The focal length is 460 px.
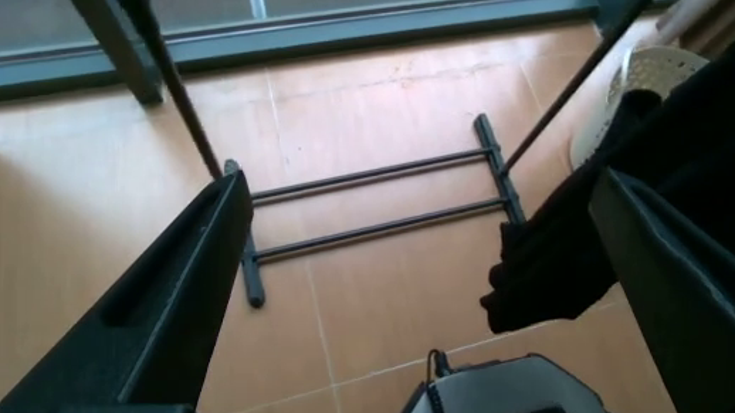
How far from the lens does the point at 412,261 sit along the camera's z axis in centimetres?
121.5

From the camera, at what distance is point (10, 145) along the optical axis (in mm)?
1246

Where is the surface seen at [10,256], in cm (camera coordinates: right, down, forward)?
(-85.6, 11.9, 114.8)

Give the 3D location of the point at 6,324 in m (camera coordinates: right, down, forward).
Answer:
(-0.824, 0.270, 1.093)

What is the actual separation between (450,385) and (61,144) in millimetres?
1157

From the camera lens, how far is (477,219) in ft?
4.169

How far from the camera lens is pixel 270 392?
3.547ft

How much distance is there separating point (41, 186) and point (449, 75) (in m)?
1.165

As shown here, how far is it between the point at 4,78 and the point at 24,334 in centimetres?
66.7

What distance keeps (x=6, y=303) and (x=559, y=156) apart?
1484 mm

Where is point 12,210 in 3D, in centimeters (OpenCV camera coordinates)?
(-88.2, 1.0, 118.7)

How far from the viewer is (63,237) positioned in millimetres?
1173

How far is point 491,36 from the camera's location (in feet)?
4.964

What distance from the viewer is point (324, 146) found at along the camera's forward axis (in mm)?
1314

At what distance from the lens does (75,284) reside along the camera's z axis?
113.6cm

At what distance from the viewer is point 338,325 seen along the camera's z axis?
1146 millimetres

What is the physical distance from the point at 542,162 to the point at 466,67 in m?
0.388

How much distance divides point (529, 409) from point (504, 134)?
2.620 ft
